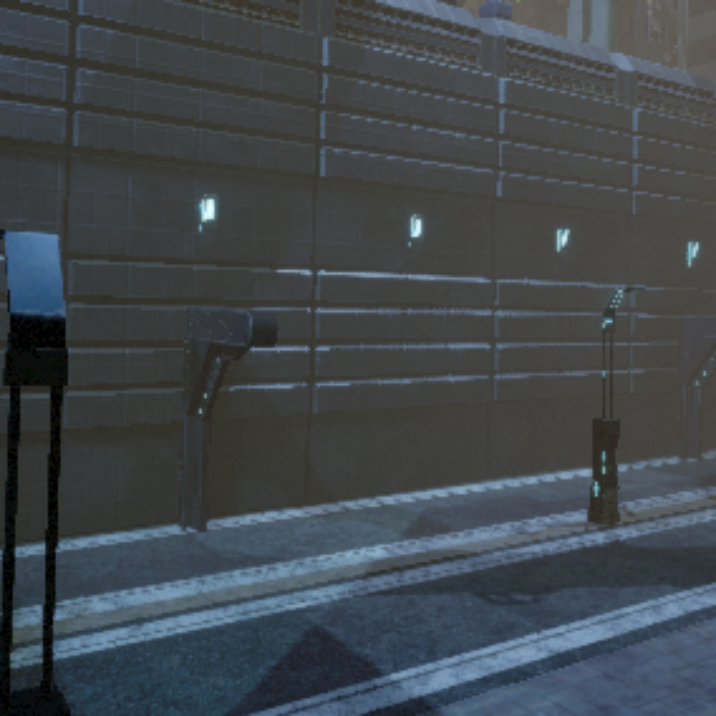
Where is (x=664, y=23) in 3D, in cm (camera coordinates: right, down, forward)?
(1735, -1900, 4346)

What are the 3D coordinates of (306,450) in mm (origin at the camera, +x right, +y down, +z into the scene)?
(-1296, 2240, 20963)

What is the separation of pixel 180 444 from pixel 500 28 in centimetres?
1552

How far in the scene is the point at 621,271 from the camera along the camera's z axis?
26.6m

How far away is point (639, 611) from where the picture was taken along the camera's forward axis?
46.6 feet

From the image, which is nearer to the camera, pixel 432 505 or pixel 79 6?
pixel 79 6

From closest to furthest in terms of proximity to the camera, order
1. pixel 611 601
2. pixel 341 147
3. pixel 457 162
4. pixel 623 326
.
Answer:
pixel 611 601 < pixel 341 147 < pixel 457 162 < pixel 623 326

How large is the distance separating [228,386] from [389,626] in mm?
7809

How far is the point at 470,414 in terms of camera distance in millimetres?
23542

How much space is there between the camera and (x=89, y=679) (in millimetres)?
11533

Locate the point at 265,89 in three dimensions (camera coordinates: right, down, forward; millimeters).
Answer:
(-2229, -6585, 19124)

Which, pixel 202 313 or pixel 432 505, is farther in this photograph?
pixel 432 505

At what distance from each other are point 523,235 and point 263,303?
886cm

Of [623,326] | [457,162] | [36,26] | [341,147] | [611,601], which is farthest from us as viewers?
[623,326]

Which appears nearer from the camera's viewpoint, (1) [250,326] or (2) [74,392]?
(1) [250,326]

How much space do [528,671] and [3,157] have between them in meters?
13.7

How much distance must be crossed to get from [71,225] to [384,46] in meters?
9.81

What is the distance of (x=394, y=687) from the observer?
449 inches

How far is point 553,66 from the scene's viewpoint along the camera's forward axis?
25.0 metres

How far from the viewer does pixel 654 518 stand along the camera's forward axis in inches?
800

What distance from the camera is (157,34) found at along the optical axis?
1772 centimetres

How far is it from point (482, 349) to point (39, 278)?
1869 centimetres

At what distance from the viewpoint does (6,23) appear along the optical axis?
1605 cm
